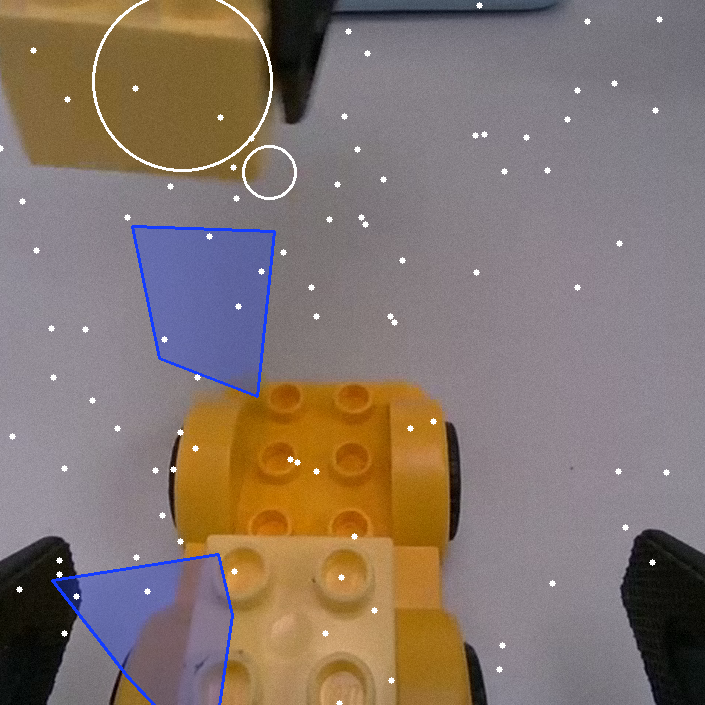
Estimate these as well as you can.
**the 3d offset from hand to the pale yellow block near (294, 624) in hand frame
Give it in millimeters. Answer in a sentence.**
The arm brings its fingertips to the pale yellow block near (294, 624) by translating the gripper 9 millimetres to the left, 3 millimetres down and 9 millimetres back.

